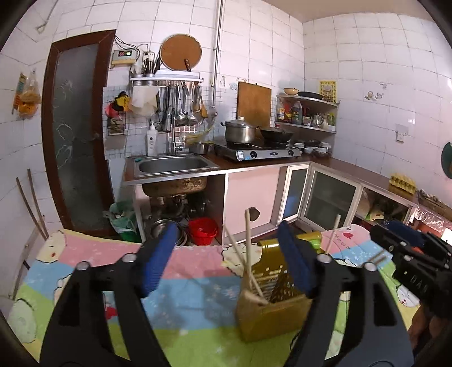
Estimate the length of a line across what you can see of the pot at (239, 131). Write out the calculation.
Actual span: about 25.2 cm
Opposite edges: (225, 135), (256, 126)
Apparent span = sqrt((256 - 225)^2 + (135 - 126)^2) = 32 px
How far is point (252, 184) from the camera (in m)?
1.325
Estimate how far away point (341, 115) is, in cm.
162.3
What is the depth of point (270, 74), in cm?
168.0
